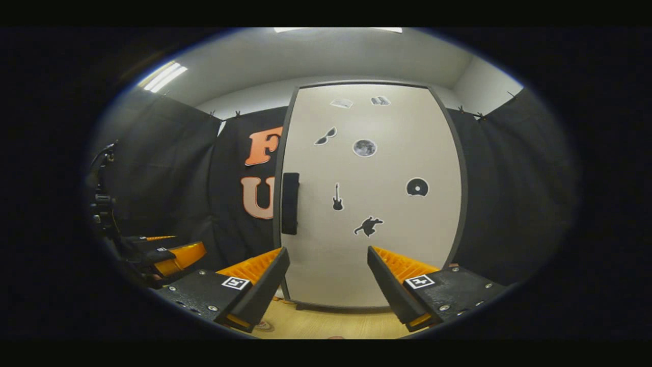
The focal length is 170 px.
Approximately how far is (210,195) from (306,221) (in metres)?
1.058

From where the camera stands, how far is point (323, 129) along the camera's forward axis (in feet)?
1.092

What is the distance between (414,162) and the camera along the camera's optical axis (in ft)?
0.892

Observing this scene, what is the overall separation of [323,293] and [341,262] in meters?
0.108

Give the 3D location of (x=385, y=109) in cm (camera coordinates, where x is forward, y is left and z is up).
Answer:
(31.0, -13.2, 20.0)

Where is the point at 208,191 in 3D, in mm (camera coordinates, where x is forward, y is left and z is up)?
(969, 878, -32)

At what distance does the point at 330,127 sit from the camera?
0.330 m

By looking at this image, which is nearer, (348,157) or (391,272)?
(391,272)

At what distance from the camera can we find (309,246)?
0.300 metres

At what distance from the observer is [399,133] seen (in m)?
0.291

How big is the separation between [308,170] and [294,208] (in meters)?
0.091

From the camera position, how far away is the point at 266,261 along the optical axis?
121 millimetres

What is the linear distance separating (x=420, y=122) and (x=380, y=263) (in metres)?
0.325

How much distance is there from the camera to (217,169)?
1010mm

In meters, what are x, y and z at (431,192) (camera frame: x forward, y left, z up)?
(0.251, -0.189, -0.011)

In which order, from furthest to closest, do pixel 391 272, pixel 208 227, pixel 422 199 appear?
pixel 208 227, pixel 422 199, pixel 391 272

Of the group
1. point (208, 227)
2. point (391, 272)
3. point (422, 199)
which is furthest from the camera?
point (208, 227)

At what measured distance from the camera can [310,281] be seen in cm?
29.4

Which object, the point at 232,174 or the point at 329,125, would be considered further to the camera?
the point at 232,174

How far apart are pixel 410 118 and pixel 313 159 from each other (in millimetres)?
239

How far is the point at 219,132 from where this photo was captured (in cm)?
104.5

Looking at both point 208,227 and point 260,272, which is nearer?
point 260,272

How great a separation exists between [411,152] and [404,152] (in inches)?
0.63
